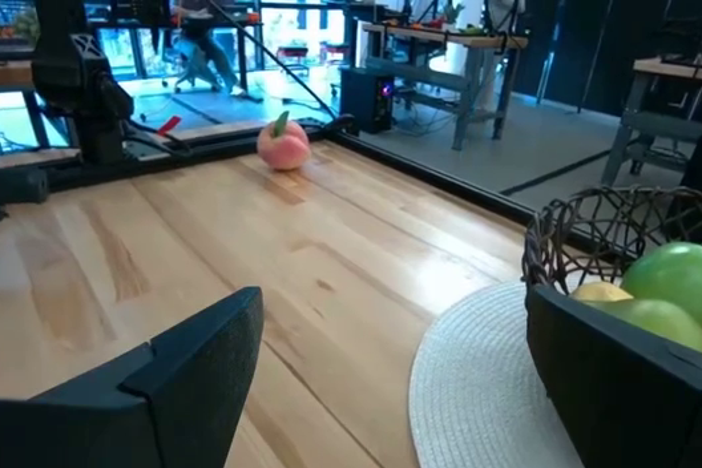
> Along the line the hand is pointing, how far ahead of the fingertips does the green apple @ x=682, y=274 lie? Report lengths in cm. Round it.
The green apple @ x=682, y=274 lies ahead of the gripper tips, along the gripper axis, by 19 centimeters.
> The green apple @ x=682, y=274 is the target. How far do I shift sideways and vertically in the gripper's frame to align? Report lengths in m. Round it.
The sideways and vertical offset from the gripper's axis to the green apple @ x=682, y=274 is 0.22 meters to the right and 0.08 meters down.
